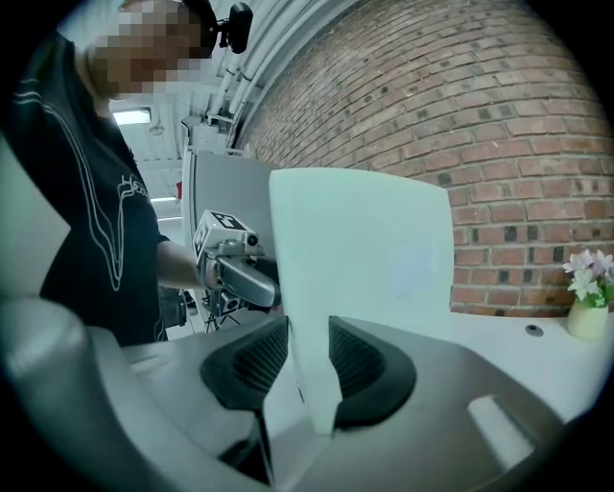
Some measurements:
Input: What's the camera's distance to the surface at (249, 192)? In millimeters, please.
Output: ~729 mm
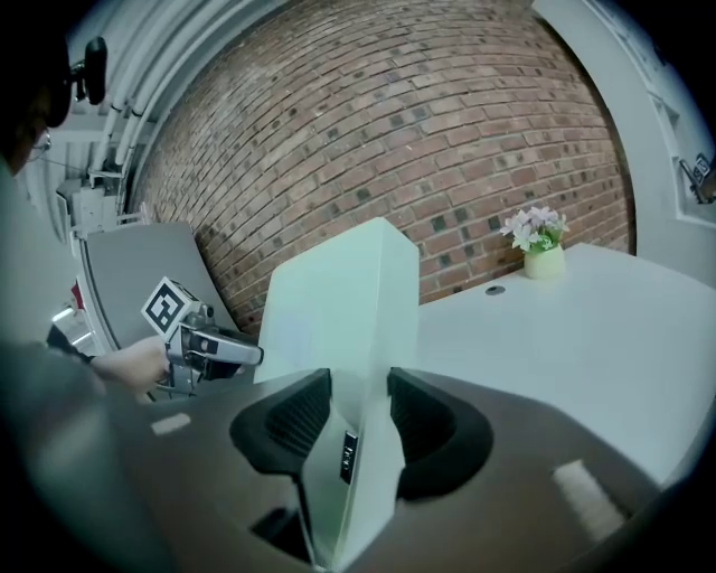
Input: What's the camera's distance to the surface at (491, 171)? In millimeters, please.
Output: ~388 mm
